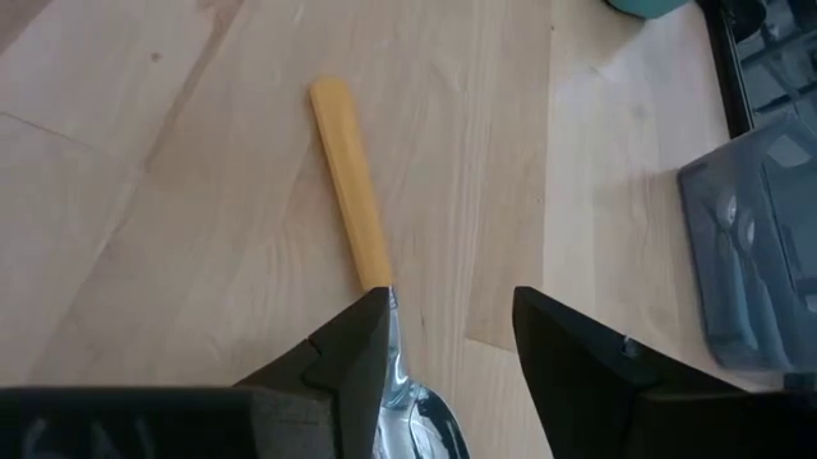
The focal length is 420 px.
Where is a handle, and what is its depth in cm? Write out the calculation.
Position in the image: (333, 103)
Opposite edges: (335, 187), (369, 178)
Apparent size = √((369 − 335)² + (187 − 178)²) = 35 px
Physical size ≈ 1.5 cm
Depth = focal length × physical size / apparent size = 420 × 1.5 / 35 = 18.0 cm
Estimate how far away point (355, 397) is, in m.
0.07
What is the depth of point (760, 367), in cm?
28.0
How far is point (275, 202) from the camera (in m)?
0.16
